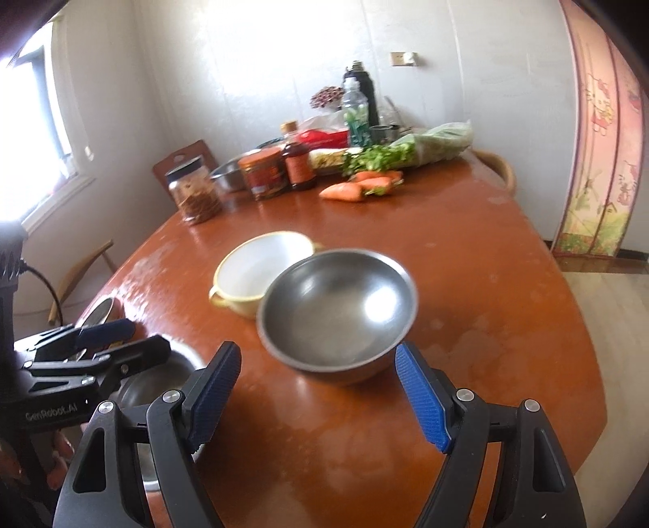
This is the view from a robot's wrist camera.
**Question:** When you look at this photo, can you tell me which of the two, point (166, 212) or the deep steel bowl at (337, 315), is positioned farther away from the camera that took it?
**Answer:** point (166, 212)

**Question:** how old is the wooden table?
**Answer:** can't tell from a photo

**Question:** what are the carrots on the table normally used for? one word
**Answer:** eating

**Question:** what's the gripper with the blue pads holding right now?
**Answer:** Nothing, its jaws are open and empty.

